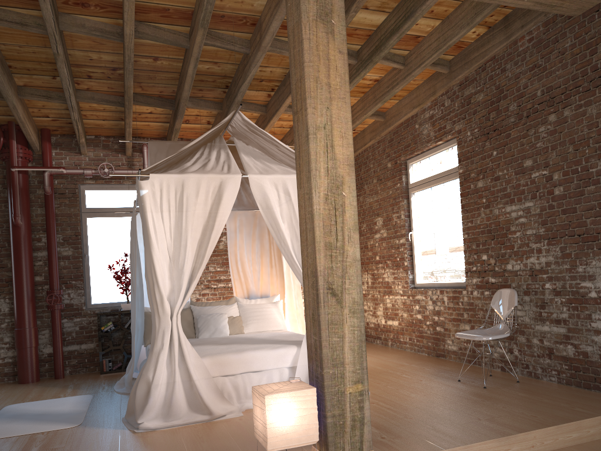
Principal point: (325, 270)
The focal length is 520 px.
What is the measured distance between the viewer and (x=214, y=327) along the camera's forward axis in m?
6.20

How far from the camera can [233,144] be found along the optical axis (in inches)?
221

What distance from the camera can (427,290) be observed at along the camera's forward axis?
6.80m

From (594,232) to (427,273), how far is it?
277cm

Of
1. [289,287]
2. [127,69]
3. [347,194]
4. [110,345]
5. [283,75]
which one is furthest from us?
[110,345]

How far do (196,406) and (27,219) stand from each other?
13.9 ft

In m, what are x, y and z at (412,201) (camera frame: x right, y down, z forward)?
(1.19, -0.96, 7.19)

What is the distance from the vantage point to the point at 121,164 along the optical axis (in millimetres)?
7551

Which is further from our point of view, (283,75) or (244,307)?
(244,307)

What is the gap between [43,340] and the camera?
23.3ft

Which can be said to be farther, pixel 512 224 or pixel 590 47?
pixel 512 224

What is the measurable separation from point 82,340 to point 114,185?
7.47 ft

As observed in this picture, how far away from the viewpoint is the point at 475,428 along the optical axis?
3.63 meters

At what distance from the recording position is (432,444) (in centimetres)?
337

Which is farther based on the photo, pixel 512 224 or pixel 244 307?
pixel 244 307

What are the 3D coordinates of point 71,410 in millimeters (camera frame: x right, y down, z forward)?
(-2464, 1354, 5015)

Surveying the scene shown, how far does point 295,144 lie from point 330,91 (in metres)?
0.40

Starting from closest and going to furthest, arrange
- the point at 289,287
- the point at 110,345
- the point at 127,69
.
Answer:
the point at 127,69 → the point at 289,287 → the point at 110,345

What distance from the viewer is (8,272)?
6991 millimetres

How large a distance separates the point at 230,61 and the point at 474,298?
12.3 ft

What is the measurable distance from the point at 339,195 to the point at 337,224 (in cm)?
18

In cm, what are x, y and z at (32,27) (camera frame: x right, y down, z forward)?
(-251, -207, 442)

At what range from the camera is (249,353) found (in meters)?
4.75
